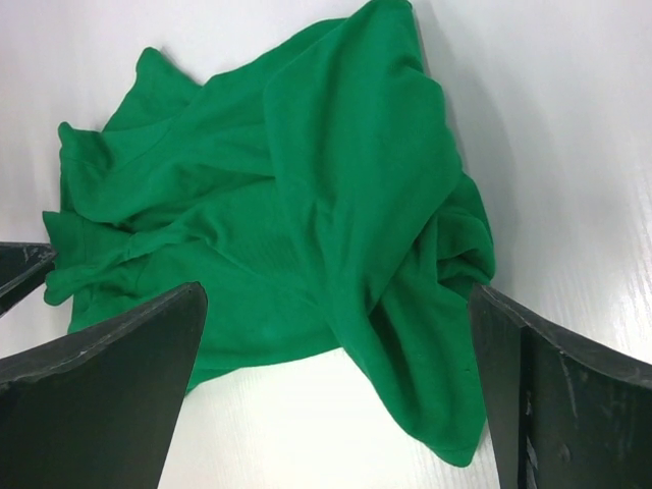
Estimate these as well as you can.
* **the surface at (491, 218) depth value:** 235mm
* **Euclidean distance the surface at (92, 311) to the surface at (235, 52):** 260mm
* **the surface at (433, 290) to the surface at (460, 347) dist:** 34mm
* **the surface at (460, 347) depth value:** 220mm
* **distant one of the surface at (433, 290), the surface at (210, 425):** The surface at (210, 425)
